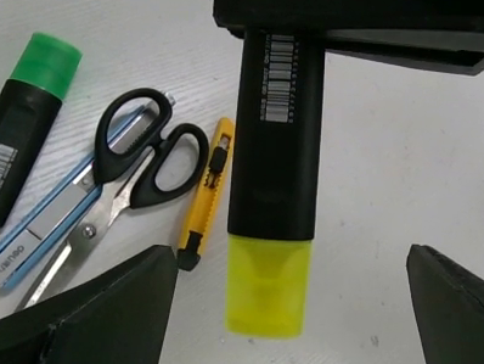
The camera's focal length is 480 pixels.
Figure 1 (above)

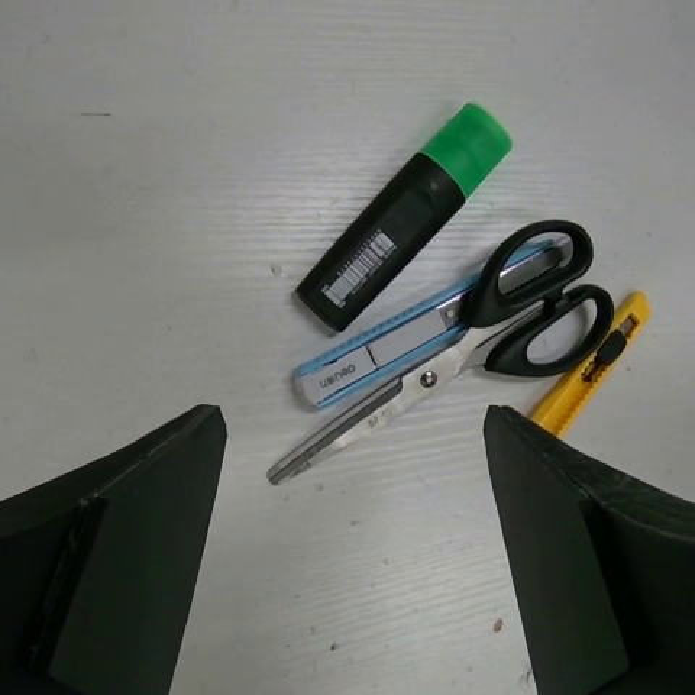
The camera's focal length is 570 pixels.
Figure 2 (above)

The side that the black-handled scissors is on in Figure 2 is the right.
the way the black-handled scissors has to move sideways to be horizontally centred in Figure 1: right.
